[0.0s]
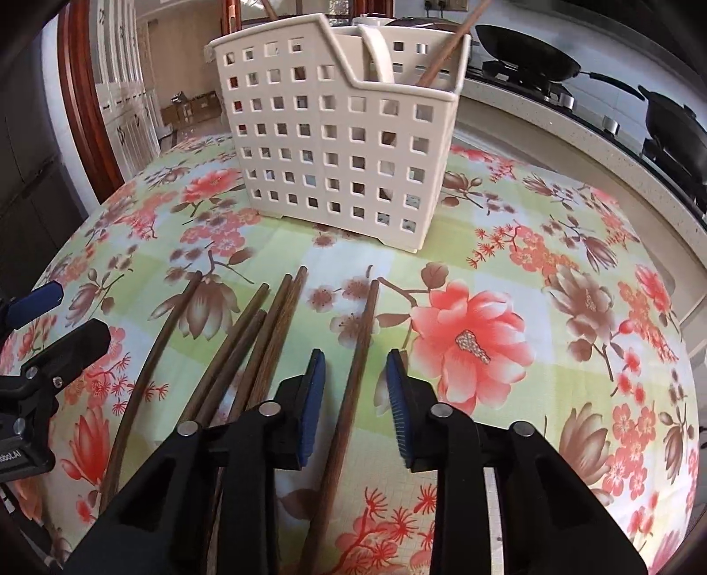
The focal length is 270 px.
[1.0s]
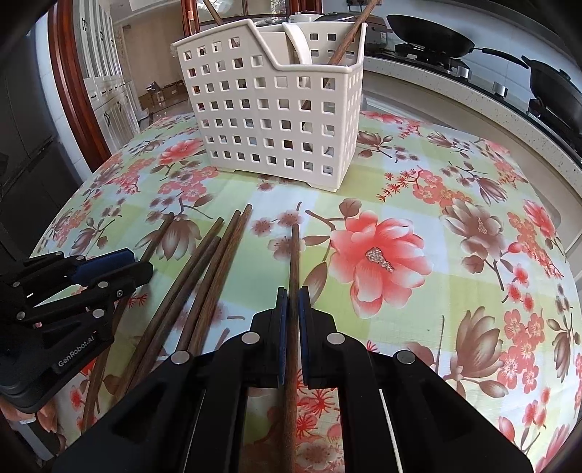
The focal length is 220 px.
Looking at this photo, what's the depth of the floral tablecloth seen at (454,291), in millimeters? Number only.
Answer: 124
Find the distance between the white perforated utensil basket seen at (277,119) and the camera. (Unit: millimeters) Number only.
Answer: 155
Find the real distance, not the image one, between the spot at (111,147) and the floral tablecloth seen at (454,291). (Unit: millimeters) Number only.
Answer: 1945
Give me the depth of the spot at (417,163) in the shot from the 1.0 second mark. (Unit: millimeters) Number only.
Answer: 223
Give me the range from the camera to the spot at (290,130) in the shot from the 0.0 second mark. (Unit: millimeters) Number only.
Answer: 140
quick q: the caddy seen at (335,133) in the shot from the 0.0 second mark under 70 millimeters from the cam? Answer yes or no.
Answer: No
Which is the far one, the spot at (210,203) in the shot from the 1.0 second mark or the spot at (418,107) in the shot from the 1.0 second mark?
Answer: spot at (418,107) in the shot from the 1.0 second mark
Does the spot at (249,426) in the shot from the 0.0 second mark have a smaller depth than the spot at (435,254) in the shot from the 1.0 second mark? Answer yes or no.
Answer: Yes
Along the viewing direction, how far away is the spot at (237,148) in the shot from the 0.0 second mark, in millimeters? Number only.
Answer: 164
